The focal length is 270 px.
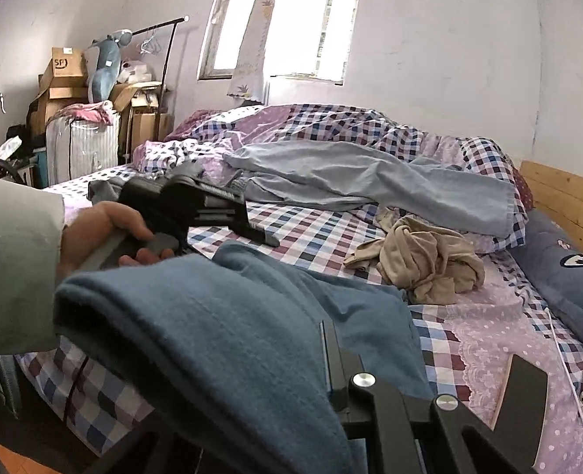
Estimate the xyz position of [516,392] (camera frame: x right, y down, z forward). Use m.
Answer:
(0.265, 0.179, 0.194)

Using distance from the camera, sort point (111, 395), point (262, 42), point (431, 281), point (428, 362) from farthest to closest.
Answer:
1. point (262, 42)
2. point (431, 281)
3. point (428, 362)
4. point (111, 395)

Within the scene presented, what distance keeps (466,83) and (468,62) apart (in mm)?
135

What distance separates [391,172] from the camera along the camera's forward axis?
2.695 ft

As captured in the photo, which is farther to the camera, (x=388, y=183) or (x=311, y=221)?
(x=388, y=183)

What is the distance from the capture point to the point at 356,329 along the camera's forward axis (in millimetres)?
259

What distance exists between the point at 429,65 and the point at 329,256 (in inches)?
52.23

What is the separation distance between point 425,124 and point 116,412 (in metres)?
1.578

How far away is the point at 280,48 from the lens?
4.511 ft

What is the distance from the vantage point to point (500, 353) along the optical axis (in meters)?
0.260

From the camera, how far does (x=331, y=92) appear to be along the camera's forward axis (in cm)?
133.0

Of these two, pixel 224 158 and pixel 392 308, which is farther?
pixel 224 158

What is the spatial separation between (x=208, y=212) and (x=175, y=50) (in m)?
1.947

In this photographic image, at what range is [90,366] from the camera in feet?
0.653

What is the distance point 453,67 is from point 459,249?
1.250m

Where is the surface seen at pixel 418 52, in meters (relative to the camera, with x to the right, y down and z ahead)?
(0.655, -1.019, 1.090)

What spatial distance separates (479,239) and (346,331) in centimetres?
63.5

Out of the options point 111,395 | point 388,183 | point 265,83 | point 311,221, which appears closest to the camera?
point 111,395

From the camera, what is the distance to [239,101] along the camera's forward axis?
134.7 centimetres

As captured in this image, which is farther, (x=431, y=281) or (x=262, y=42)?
(x=262, y=42)

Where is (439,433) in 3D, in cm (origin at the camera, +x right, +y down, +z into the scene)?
(3.9, 5.2, 5.0)

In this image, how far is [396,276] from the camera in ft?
1.333

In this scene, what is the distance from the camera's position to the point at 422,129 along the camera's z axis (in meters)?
1.248
